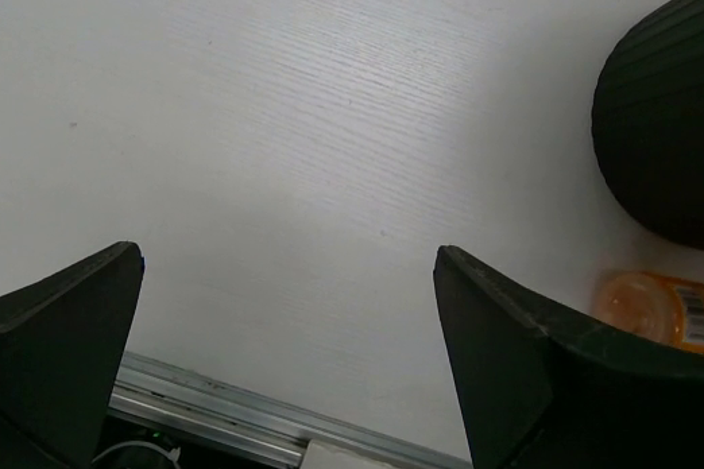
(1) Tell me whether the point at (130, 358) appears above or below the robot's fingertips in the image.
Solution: below
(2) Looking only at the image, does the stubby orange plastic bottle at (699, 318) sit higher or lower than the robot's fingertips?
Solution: lower
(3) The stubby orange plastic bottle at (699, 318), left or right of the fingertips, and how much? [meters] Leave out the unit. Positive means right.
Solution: 0.249
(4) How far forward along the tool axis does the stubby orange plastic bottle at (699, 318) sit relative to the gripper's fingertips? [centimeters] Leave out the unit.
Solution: 6.7
